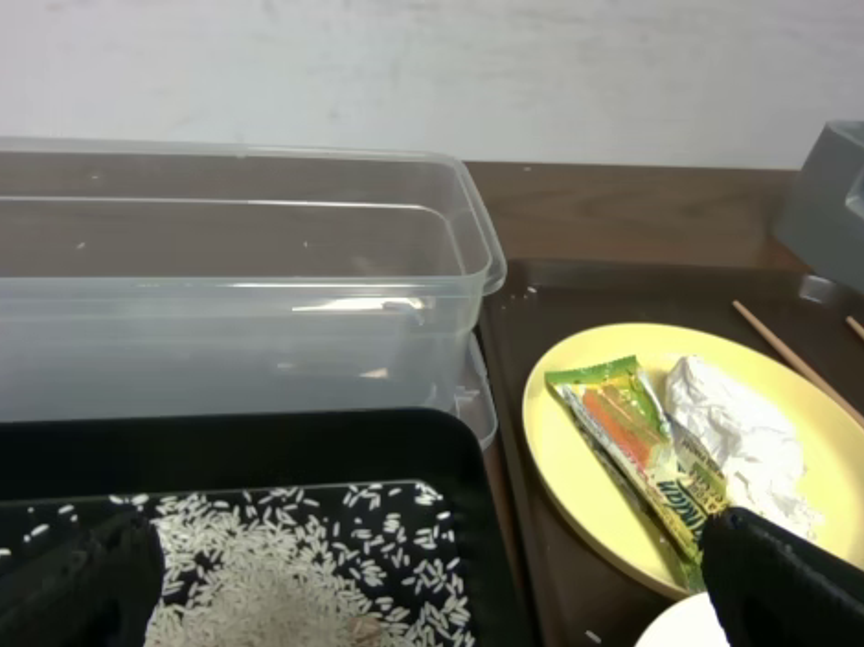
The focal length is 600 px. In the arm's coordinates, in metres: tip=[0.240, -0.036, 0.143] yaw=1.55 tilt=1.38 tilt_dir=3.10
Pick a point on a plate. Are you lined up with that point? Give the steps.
Plate: at (852, 489)
Going straight down, the gripper lands: below the picture
Gap right in the picture ≈ 0.231 m
Gap up in the picture ≈ 0.135 m
Picture right, in the arm's axes = (cos(yaw), sin(yaw)) = (cos(1.55), sin(1.55)) = (0.021, 1.000)
Picture up, in the arm's axes = (-sin(yaw), cos(yaw)) = (-1.000, 0.021)
Move = gap right · picture right + gap up · picture up = 0.231 · (0.021, 1.000) + 0.135 · (-1.000, 0.021) = (-0.130, 0.234) m
Target = tip + move = (0.240, -0.036) + (-0.130, 0.234) = (0.110, 0.198) m
Distance to move = √((-0.130)² + 0.234²) = 0.268 m
Lined up (within 0.02 m)? 0.268 ≥ 0.02, so no
